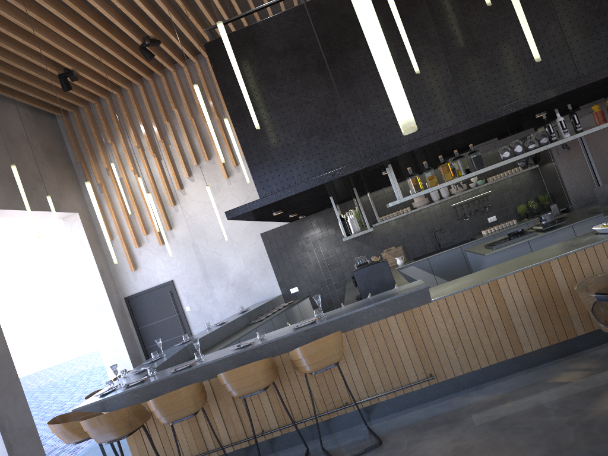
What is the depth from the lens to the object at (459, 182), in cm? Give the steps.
Edge pixels: (454, 167), (460, 190)
Real size across the view ≈ 32.4 cm
Size in the image = √((460 − 454)² + (190 − 167)²) = 24 px
Focal length ≈ 530 px
Depth = focal length × real size ÷ size in the image = 530 × 32.4 ÷ 24 = 715.5 cm
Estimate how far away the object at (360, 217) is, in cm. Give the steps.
Edge pixels: (356, 207), (363, 228)
Real size across the view ≈ 39.2 cm
Size in the image = √((363 − 356)² + (228 − 207)²) = 22 px
Depth = focal length × real size ÷ size in the image = 530 × 39.2 ÷ 22 = 944.4 cm
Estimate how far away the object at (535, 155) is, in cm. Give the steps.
Edge pixels: (533, 138), (537, 164)
Real size across the view ≈ 34.7 cm
Size in the image = √((537 − 533)² + (164 − 138)²) = 26 px
Depth = focal length × real size ÷ size in the image = 530 × 34.7 ÷ 26 = 707.3 cm
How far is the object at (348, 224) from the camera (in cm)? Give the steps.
Edge pixels: (346, 214), (350, 234)
Real size across the view ≈ 30.1 cm
Size in the image = √((350 − 346)² + (234 − 214)²) = 20 px
Depth = focal length × real size ÷ size in the image = 530 × 30.1 ÷ 20 = 797.6 cm
